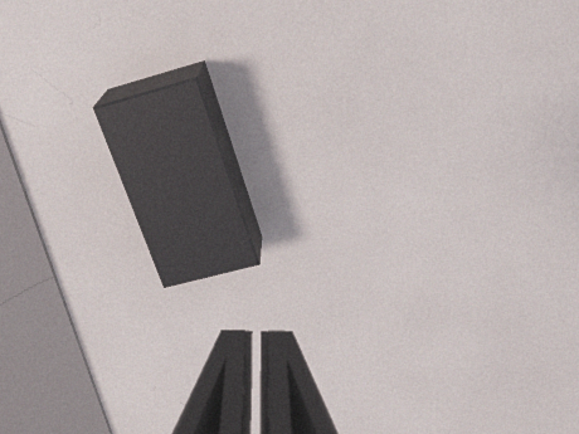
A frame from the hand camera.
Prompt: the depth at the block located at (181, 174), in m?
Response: 0.171 m

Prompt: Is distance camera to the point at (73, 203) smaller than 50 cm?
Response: yes

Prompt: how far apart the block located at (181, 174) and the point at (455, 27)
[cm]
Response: 7.0 cm

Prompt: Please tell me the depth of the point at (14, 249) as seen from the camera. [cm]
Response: 19.6 cm

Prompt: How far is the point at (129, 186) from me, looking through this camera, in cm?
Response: 17.3 cm

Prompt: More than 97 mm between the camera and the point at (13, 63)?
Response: yes

